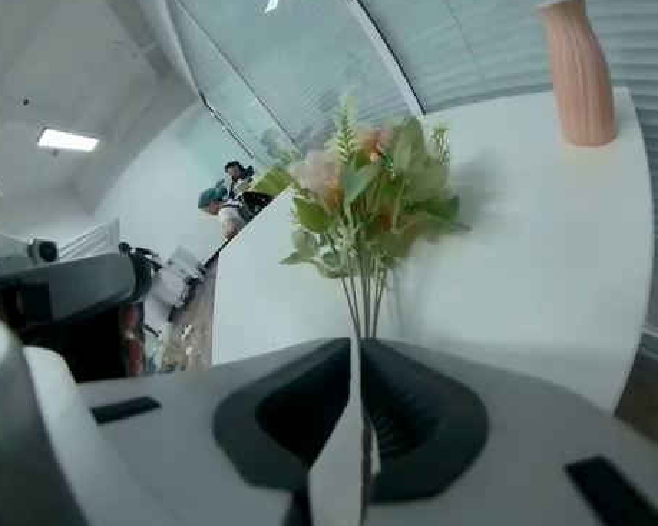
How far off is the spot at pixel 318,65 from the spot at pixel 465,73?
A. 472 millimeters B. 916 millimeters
A
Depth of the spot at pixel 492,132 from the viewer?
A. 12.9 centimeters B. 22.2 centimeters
B
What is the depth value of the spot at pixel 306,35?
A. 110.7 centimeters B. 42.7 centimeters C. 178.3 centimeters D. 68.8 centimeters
B
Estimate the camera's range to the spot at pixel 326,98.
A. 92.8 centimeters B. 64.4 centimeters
B
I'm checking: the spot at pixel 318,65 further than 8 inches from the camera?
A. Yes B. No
A
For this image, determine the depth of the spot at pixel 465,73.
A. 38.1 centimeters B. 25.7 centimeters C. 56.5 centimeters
B
